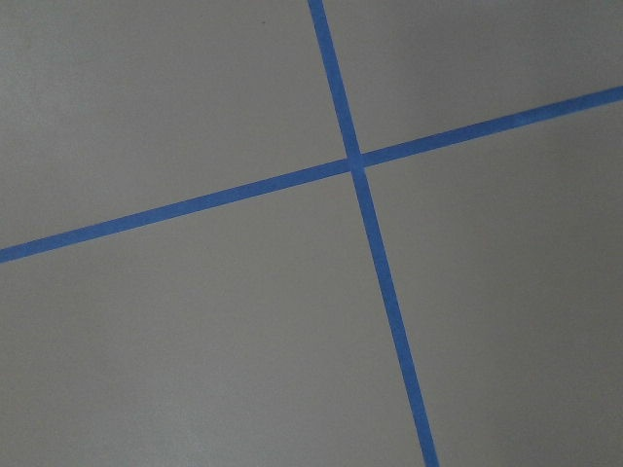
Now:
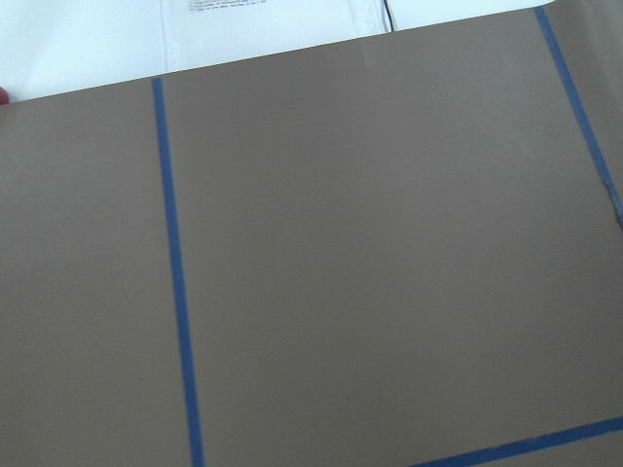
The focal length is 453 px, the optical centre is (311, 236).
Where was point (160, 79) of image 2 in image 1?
out of view
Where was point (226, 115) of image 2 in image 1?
out of view
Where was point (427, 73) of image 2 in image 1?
out of view
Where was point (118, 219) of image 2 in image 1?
out of view
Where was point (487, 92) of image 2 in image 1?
out of view
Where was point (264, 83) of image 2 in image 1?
out of view
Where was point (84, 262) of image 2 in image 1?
out of view
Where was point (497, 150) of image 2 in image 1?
out of view
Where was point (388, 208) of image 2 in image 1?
out of view
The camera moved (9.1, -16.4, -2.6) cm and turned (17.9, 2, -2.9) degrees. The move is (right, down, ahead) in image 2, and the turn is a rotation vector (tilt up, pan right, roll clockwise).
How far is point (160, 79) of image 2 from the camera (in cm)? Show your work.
Same point in image 1: out of view, so can't triangulate
Depth ≈ 45.1 cm
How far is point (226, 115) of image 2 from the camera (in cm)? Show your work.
Same point in image 1: out of view, so can't triangulate
Depth ≈ 44.0 cm
